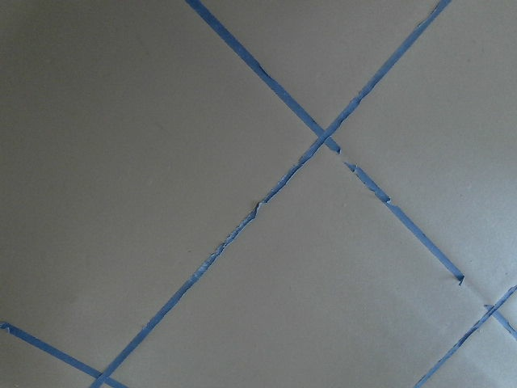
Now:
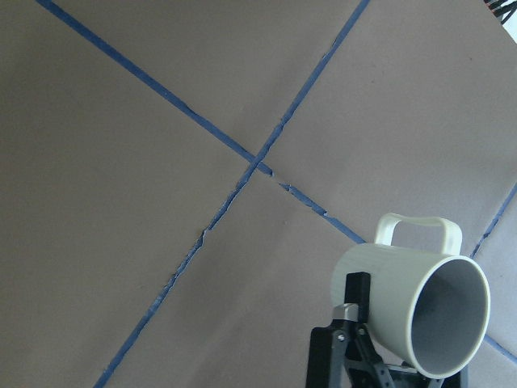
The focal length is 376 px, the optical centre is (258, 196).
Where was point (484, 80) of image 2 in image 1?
out of view
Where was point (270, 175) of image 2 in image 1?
[337, 152]
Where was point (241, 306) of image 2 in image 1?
[285, 284]
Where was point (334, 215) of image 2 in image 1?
[397, 203]
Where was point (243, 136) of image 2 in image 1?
[315, 106]
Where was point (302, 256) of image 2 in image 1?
[356, 242]
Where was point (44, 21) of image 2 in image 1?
out of view
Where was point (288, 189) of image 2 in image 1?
[354, 170]
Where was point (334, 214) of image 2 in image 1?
[397, 203]
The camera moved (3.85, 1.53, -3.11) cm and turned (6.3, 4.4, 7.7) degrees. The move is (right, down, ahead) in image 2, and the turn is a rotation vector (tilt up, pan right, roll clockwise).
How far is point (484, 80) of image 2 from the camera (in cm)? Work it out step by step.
Match in image 1: out of view, so can't triangulate
Depth ≈ 57.2 cm
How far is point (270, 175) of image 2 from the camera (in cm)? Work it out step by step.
Match in image 1: (337, 152)
Lens distortion: small
Without the rotation = (337, 152) rotated by (-6.3, -4.4, -7.7) degrees = (303, 186)
Shift in x = 303 − 270 = 33 px
Pixels from centre = 303 − 258 = 45 px
Depth = (focal length × move right − pixels from centre × move ahead) / shift = (376 × 3.85 − 45 × (-3.11)) / 33 = (1447.6 − (-139.95)) / 33 = 1587.55 / 33 = 48.1 cm
